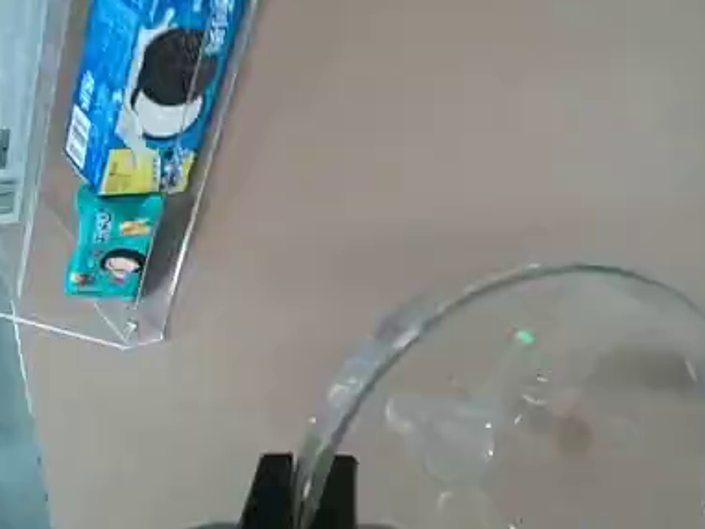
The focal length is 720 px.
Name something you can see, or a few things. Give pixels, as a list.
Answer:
- clear funnel (567, 456)

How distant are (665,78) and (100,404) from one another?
0.518 metres

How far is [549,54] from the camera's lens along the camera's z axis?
12.30 inches

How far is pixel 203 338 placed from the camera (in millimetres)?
510

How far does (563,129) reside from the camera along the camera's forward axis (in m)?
0.313

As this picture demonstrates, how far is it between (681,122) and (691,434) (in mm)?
145

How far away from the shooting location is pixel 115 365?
596mm

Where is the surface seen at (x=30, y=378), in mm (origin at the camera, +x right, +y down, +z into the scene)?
(-316, 112, 699)

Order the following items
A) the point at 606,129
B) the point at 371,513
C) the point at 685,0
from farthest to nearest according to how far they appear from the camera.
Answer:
1. the point at 606,129
2. the point at 685,0
3. the point at 371,513

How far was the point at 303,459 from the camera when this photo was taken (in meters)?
0.141

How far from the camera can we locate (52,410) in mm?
675

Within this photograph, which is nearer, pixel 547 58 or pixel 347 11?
pixel 547 58

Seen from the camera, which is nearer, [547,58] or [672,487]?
[672,487]

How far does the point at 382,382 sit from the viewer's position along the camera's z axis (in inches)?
6.69

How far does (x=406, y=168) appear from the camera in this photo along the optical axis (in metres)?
0.372

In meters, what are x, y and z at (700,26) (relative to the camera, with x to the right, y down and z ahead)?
(0.133, -0.091, 0.272)

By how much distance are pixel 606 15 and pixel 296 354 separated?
0.858 feet

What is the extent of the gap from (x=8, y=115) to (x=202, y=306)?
0.177 m
